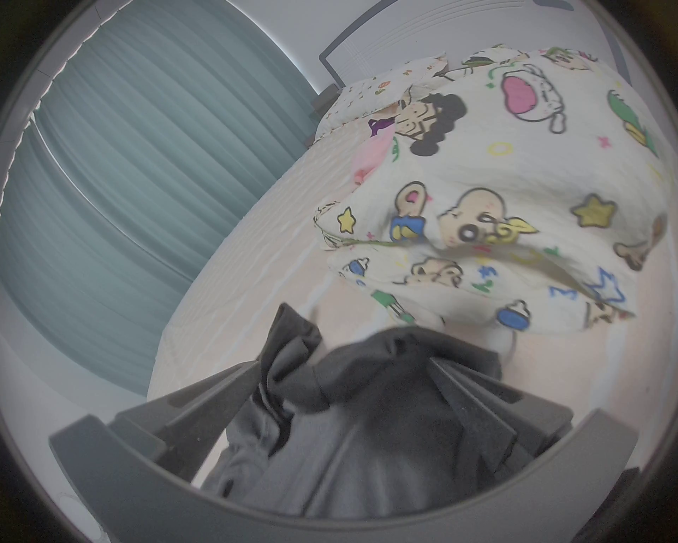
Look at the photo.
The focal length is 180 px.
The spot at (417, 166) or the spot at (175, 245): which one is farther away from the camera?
spot at (175, 245)
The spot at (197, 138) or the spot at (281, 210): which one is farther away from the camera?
spot at (197, 138)
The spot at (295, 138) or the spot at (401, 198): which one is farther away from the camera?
spot at (295, 138)
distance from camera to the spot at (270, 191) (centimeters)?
82.9
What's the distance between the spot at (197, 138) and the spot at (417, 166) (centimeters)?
144.9
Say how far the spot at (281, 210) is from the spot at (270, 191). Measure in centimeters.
46.8
